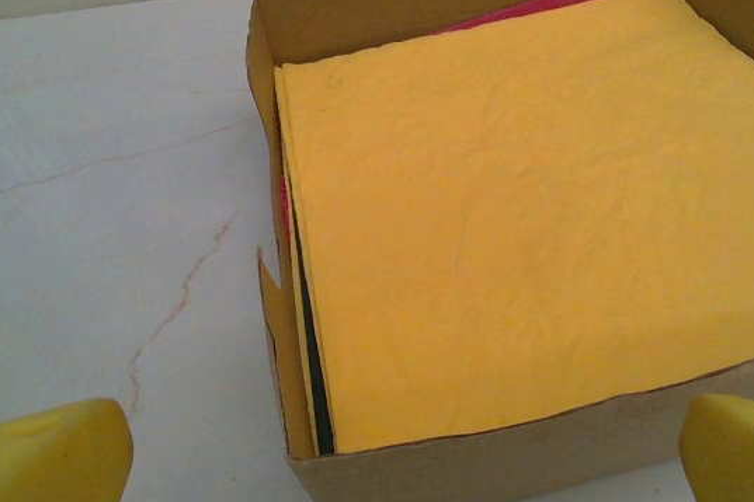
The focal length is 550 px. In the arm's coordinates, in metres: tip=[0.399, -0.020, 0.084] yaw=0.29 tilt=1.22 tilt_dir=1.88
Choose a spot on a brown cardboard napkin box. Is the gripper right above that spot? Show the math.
Brown cardboard napkin box: at (398, 487)
Going straight down, the gripper lands at: (410, 469)
Offset right in the picture ≈ -0.004 m
Offset up in the picture ≈ 0.001 m
Picture right, in the arm's axes = (cos(yaw), sin(yaw)) = (cos(0.29), sin(0.29)) = (0.958, 0.286)
Picture up, in the arm's axes = (-sin(yaw), cos(yaw)) = (-0.286, 0.958)
Move = offset right · picture right + offset up · picture up = -0.004 · (0.958, 0.286) + 0.001 · (-0.286, 0.958) = (-0.004, 0.000) m
Target = tip + move = (0.399, -0.020) + (-0.004, 0.000) = (0.395, -0.020) m
Length of the move = √((-0.004)² + 0.000²) = 0.004 m
Lined up (within 0.02 m)? 0.004 < 0.02, so yes
